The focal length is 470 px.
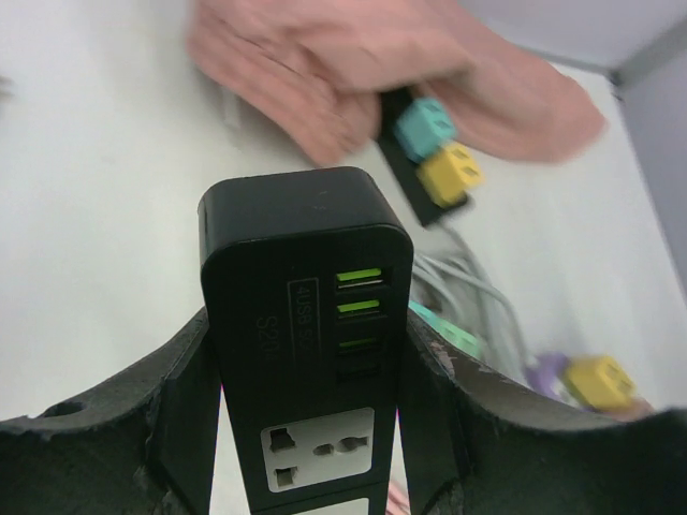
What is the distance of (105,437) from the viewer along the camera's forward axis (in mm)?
58

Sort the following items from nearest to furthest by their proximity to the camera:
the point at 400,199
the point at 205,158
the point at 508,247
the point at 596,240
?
the point at 205,158
the point at 400,199
the point at 508,247
the point at 596,240

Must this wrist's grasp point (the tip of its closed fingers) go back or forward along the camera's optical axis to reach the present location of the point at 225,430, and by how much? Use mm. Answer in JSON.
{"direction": "forward", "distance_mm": 184}

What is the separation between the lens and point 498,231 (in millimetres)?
516

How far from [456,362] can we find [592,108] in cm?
63.8

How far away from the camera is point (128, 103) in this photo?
0.39 metres

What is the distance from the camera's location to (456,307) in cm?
40.1

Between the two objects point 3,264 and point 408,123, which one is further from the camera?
point 408,123

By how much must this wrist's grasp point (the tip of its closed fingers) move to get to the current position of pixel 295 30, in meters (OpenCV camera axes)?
(-0.024, -0.180, 0.177)

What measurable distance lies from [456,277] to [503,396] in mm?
343

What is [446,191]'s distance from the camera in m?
0.43

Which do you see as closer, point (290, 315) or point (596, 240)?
point (290, 315)

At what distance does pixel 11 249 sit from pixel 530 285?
1.570 ft

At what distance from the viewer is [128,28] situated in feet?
1.35

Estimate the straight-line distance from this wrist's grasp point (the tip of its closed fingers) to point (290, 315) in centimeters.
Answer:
4.4

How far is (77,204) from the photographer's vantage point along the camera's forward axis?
1.128 feet

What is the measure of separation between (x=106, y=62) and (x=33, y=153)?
10.8 centimetres

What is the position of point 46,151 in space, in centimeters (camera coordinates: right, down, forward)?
(-23.1, -8.2, 34.7)

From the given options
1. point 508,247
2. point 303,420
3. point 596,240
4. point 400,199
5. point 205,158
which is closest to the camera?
point 303,420

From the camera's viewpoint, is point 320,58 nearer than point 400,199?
Yes

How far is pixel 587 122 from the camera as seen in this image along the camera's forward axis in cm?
61.1

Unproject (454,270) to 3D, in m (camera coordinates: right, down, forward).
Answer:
(0.098, 0.012, 0.416)

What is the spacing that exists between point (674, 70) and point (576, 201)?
0.31 meters

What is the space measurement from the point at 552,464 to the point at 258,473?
0.11 m

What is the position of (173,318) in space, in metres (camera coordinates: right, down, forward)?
(-0.130, 0.046, 0.346)

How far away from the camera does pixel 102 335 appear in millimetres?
322

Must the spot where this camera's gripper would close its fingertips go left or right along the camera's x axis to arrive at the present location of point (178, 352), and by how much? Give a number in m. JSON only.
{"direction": "left", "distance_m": 0.027}
